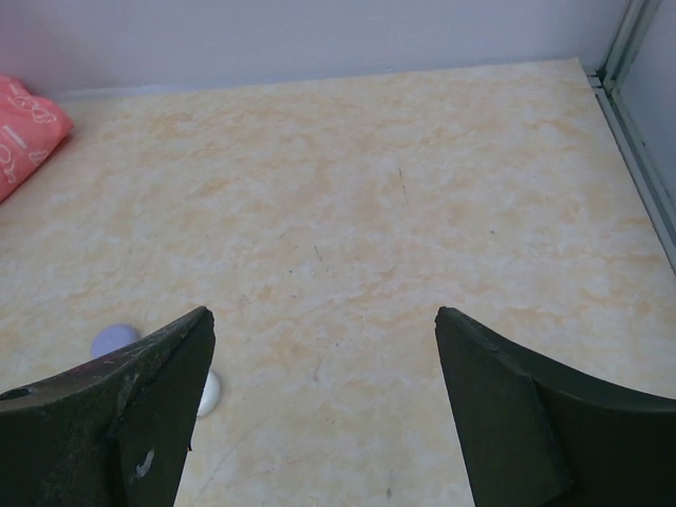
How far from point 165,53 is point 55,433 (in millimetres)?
800

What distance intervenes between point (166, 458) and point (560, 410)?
9.3 centimetres

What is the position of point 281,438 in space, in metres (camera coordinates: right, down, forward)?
(-0.052, 0.166, 0.377)

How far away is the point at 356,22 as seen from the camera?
0.639 m

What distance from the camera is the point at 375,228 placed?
19.79 inches

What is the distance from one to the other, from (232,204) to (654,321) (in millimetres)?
495

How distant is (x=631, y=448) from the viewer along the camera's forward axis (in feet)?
0.177

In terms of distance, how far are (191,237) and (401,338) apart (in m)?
0.303

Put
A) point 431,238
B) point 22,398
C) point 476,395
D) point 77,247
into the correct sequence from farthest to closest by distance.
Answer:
point 77,247 > point 431,238 > point 476,395 > point 22,398

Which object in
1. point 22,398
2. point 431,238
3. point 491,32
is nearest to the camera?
point 22,398

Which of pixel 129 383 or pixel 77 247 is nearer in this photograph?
pixel 129 383

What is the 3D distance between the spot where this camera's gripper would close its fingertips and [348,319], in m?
0.292

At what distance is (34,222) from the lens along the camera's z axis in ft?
1.982

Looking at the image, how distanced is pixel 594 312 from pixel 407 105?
1.299 feet

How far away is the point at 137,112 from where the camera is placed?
29.01 inches

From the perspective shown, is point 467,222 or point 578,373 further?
point 467,222

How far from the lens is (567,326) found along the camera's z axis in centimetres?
39.7

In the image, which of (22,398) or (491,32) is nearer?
(22,398)

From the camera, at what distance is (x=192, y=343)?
0.125 metres

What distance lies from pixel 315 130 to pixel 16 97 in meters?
0.482

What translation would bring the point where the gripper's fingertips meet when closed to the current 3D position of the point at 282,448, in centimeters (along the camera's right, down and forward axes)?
(-4.6, 15.3, 22.3)

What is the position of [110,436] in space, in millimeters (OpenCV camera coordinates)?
(-44, 35, 79)

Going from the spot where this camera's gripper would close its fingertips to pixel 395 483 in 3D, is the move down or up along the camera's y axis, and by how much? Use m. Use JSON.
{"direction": "down", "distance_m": 0.169}

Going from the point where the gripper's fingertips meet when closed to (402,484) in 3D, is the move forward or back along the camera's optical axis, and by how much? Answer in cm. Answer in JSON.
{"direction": "forward", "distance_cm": 19.2}

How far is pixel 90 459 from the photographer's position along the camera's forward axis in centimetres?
7.2

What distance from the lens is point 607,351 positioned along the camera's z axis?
0.378m

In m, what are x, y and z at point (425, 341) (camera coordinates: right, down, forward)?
(0.086, 0.084, 0.410)
